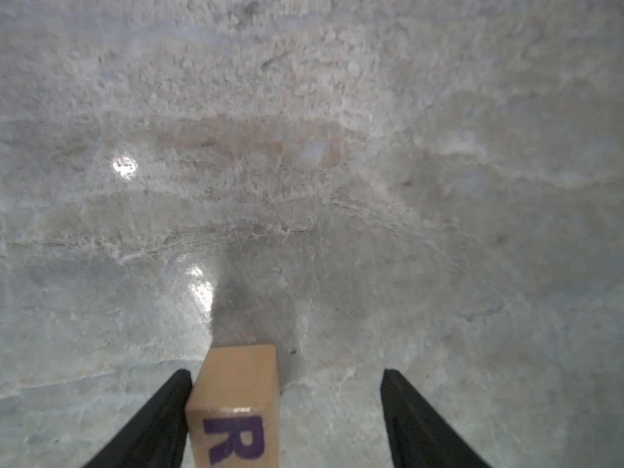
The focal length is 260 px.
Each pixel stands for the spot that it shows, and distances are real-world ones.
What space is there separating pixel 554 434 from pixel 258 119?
0.19 metres

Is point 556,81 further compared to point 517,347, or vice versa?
point 517,347

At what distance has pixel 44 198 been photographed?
0.09m

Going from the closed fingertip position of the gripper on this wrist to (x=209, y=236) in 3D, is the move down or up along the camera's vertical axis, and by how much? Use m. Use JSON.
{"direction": "up", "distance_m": 0.050}

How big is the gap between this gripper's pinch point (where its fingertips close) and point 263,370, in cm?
1.3

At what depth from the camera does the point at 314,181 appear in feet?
0.32

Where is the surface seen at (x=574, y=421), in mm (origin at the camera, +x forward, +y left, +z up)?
(135, -123, -83)

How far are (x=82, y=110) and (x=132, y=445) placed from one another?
0.322 ft

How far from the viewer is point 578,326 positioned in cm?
12.2

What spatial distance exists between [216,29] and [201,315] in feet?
0.32

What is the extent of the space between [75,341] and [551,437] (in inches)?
8.81

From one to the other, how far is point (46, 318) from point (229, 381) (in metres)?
0.08

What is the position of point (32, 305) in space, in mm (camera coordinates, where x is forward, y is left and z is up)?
(99, 116, -28)

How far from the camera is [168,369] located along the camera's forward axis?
11.1cm

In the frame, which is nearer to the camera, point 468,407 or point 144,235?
point 144,235

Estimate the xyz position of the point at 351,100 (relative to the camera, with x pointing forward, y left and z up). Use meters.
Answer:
(0.092, -0.013, 0.043)

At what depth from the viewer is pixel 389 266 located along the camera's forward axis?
0.11 meters

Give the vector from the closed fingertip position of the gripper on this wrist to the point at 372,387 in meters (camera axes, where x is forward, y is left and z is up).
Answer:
(0.027, -0.034, -0.014)

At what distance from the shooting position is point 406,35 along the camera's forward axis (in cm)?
8.9

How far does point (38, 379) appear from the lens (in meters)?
0.11

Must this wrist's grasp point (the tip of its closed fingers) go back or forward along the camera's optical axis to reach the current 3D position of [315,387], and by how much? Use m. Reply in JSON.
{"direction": "forward", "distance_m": 0.024}

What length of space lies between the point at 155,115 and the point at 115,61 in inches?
0.77

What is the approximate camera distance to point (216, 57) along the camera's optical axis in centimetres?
8.5

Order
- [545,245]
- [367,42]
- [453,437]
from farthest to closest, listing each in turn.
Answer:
[545,245] → [367,42] → [453,437]

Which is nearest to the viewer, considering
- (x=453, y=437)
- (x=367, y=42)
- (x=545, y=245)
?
(x=453, y=437)

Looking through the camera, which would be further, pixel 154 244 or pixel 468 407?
pixel 468 407

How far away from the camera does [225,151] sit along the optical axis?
0.09 metres
